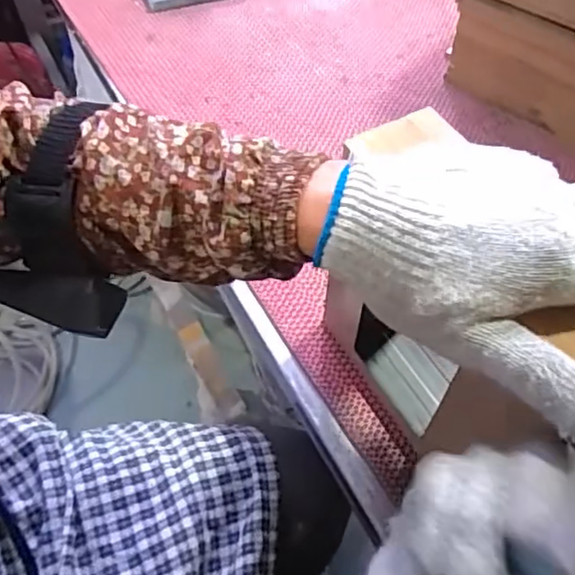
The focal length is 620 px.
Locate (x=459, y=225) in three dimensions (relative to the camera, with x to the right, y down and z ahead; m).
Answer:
(0.074, -0.028, 0.260)

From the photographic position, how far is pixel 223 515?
51.3cm

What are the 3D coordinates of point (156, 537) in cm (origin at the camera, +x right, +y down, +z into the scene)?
(-9.6, 18.1, 48.6)

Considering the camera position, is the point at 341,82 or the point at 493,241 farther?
the point at 341,82

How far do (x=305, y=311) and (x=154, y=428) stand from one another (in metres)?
0.181

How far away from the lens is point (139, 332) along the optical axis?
1243 millimetres

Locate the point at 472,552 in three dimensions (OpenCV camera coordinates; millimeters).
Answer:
(71, 99, 246)

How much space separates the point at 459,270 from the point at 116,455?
1.231 feet

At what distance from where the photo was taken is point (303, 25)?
696mm

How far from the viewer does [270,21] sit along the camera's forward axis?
0.699 metres

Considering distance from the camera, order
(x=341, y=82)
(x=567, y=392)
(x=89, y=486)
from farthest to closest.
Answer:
1. (x=341, y=82)
2. (x=89, y=486)
3. (x=567, y=392)

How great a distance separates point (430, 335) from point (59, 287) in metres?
0.189

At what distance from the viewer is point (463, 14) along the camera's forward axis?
0.585 m

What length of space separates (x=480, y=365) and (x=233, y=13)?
59.0 cm

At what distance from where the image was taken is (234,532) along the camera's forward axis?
0.513 meters

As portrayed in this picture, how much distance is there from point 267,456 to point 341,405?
11.1 cm

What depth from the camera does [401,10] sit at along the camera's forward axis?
722 mm

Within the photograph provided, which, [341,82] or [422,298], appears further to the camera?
[341,82]

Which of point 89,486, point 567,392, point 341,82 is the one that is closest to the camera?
point 567,392

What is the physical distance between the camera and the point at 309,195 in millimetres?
270

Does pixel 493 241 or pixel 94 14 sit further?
pixel 94 14

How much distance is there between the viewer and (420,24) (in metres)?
0.706

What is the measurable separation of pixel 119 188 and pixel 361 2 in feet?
1.834
